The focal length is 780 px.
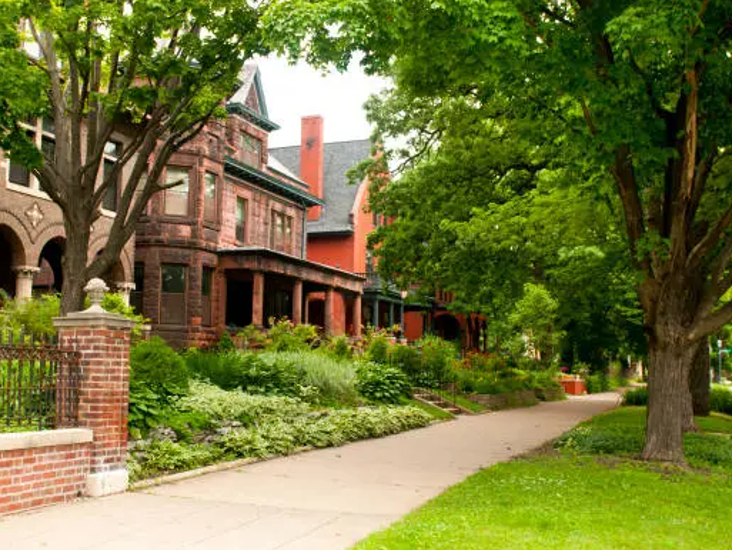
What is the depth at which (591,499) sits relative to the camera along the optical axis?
8758 mm

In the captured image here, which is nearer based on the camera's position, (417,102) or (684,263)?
(684,263)

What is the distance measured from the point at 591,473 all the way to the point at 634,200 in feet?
14.7

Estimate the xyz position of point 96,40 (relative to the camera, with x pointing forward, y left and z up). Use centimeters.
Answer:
(1356, 472, 410)

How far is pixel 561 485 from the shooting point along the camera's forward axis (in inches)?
379

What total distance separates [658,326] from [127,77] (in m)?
10.2

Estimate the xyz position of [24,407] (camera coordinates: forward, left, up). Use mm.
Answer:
(8529, 3758, -1462)

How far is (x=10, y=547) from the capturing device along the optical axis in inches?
253

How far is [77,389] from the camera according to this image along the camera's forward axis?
883 centimetres

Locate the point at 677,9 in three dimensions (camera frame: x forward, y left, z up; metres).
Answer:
(8.79, -3.46, 2.95)

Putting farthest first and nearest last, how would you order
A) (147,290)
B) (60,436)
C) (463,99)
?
(147,290)
(463,99)
(60,436)

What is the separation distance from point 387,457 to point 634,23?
744cm

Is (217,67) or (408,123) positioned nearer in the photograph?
(217,67)

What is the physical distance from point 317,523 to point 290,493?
1688mm

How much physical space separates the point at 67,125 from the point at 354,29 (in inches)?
310

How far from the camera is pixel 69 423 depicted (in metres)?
8.73

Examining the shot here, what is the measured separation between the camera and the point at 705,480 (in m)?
10.5

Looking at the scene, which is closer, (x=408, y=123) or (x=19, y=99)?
(x=19, y=99)

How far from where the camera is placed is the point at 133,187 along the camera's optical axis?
14701 millimetres

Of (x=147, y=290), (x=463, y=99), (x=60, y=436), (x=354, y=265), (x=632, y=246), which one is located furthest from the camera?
(x=354, y=265)

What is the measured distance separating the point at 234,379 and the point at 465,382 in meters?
10.5

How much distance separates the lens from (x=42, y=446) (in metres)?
8.07

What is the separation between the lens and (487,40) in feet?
32.1
